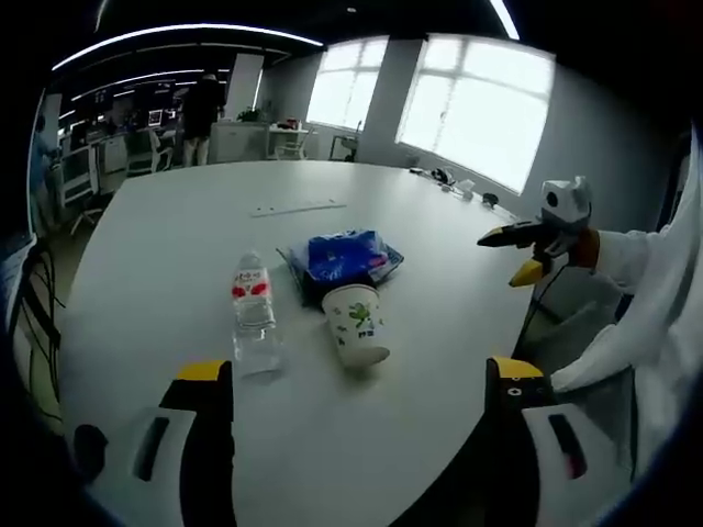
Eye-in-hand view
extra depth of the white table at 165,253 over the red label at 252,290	7 cm
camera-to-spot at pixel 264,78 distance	445 cm
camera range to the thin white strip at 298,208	59 cm
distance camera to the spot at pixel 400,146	276 cm
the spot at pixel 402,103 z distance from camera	253 cm
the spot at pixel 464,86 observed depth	193 cm
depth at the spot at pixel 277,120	476 cm
